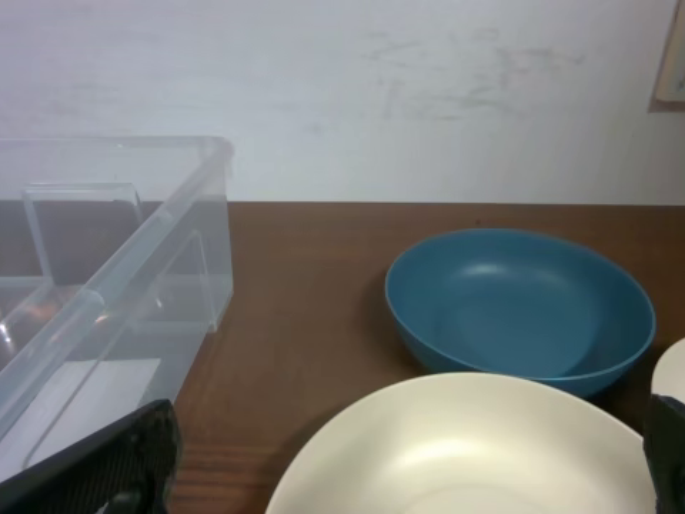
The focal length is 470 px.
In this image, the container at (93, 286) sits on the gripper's left.
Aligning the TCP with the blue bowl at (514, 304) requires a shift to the right.
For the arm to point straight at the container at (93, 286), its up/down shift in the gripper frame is 2.6 centimeters down.
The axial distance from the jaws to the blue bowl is 29.0 centimeters.
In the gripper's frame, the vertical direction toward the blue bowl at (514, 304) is down.
